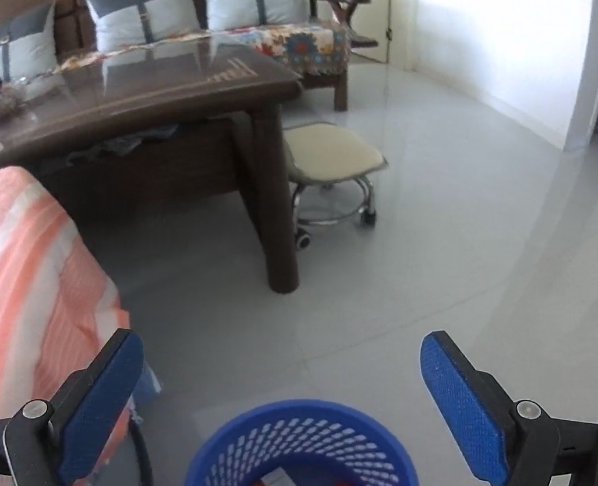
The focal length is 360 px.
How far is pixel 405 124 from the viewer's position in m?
1.619

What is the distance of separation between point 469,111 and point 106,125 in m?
1.950

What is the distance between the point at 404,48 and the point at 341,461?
108.03 inches

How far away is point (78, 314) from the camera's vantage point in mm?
297

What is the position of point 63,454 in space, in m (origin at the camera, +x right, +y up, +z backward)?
(-0.050, -0.047, -0.055)

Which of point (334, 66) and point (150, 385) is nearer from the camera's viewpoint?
point (150, 385)

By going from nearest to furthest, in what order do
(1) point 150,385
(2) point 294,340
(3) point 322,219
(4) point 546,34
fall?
(1) point 150,385
(2) point 294,340
(3) point 322,219
(4) point 546,34

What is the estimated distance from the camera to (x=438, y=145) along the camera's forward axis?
4.763 ft

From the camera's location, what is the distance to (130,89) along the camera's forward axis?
0.582 metres

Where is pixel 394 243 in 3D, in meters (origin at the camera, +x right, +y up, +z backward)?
(0.265, -0.002, -0.973)

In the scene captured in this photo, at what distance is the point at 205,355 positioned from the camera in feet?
2.329

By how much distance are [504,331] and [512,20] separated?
5.835 feet

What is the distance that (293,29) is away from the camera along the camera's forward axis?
1.437 m

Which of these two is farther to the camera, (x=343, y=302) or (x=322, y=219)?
(x=322, y=219)

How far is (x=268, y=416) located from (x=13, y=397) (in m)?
0.289

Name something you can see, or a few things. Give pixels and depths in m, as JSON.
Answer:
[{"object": "glossy pale tiled floor", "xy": [485, 208], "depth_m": 1.109}, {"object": "blue plastic basket", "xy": [224, 453], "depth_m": 0.376}, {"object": "dark wooden counter", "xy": [142, 105], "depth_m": 0.502}]

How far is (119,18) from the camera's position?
4.602ft

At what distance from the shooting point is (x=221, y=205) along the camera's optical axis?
111.1 centimetres
